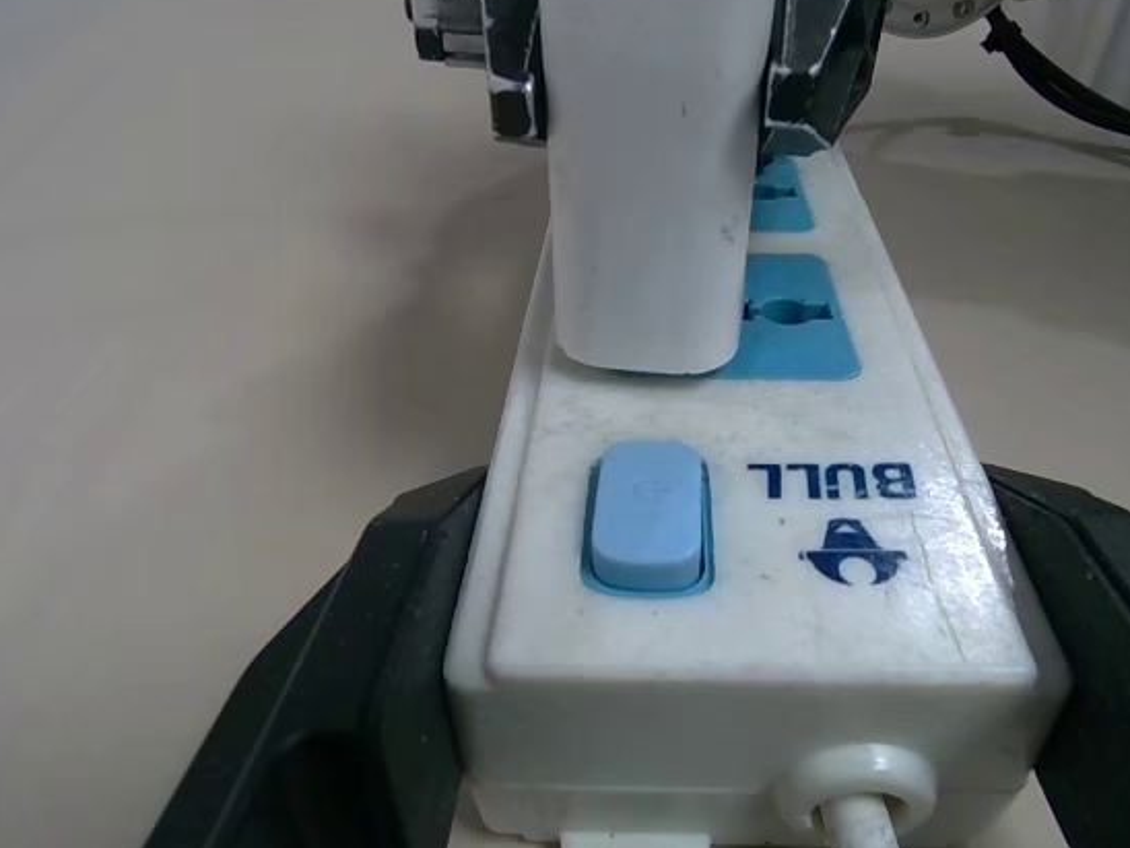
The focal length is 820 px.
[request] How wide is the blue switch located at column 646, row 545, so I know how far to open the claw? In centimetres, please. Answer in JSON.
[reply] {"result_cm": 1.2}
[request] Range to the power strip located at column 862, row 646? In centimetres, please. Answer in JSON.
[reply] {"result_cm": 7.6}
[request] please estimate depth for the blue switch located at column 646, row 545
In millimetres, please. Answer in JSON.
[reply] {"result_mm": 80}
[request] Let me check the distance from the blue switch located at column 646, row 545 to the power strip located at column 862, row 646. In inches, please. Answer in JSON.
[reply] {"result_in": 0.9}
